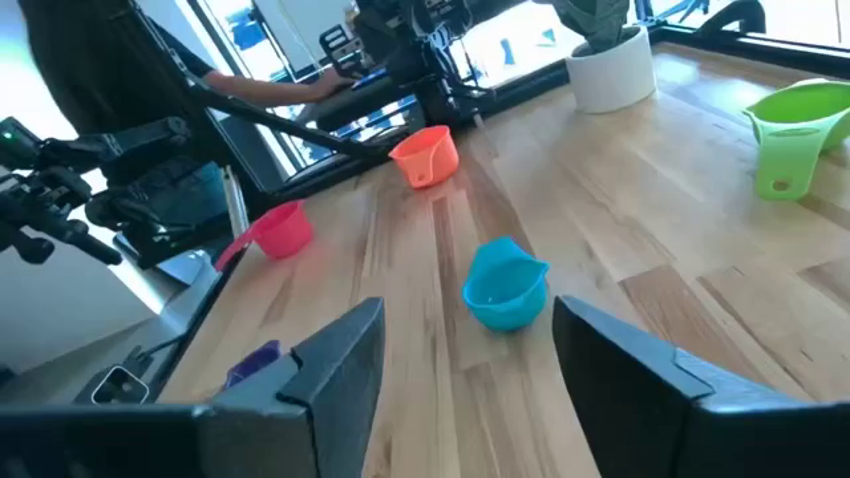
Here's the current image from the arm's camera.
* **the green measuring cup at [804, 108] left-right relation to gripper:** right
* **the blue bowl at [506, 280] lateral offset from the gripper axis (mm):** right: 45
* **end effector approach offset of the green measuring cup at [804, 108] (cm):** 26.1
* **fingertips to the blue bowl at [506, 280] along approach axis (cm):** 20.2
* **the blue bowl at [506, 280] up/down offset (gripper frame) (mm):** down: 89
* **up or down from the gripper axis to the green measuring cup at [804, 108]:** up
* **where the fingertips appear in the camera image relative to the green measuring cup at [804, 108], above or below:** below
